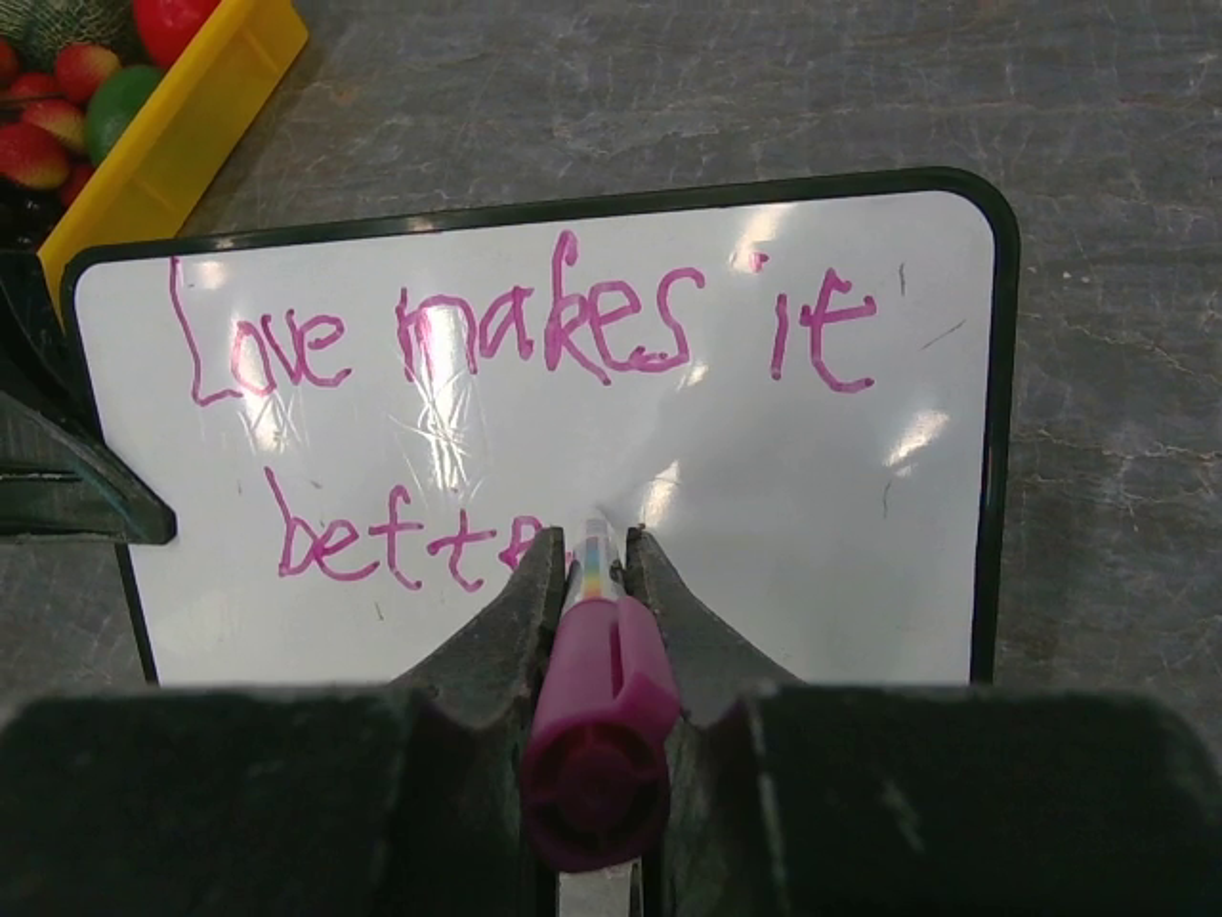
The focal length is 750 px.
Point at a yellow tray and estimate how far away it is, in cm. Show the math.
Pixel: (149, 182)
Edge pixels: (130, 126), (209, 183)
Size in pixels = √((209 - 130)² + (183 - 126)²) = 97 px
True size ≈ 5.9 cm
Depth = focal length · true size / size in pixels = 750 · 5.9 / 97 = 45.6 cm
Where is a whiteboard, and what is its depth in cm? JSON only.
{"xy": [745, 371], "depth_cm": 20.2}
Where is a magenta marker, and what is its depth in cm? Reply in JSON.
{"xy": [596, 778], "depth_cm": 7.1}
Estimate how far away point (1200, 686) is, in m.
0.25
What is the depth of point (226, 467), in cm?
25.6
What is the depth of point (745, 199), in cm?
19.3
